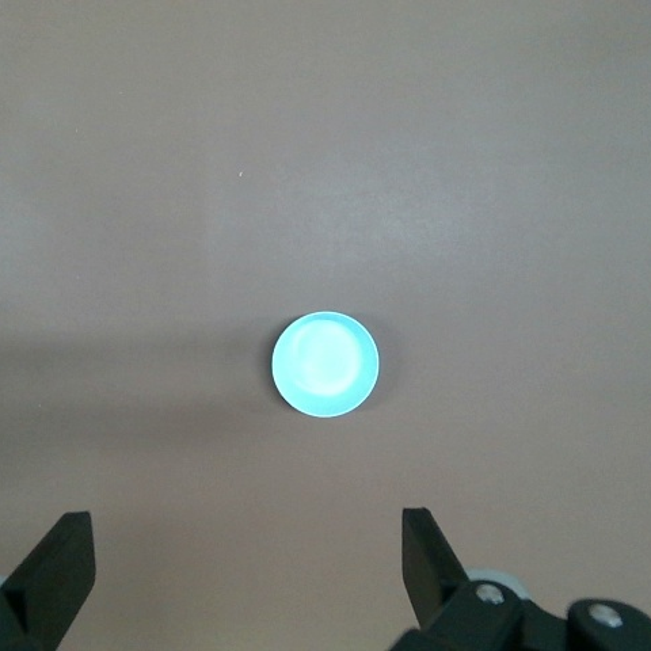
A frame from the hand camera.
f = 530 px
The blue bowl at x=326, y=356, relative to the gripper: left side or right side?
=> Right.
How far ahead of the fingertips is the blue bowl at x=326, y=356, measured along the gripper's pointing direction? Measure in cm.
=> 44.4 cm.
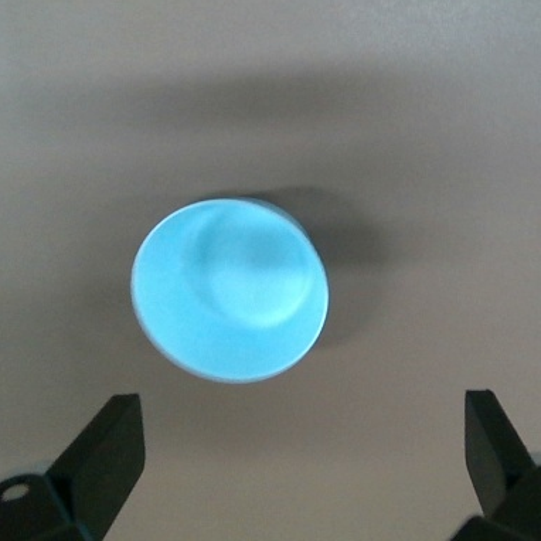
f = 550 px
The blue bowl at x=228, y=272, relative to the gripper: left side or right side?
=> Left.
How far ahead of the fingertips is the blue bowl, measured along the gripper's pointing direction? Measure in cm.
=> 19.8 cm.
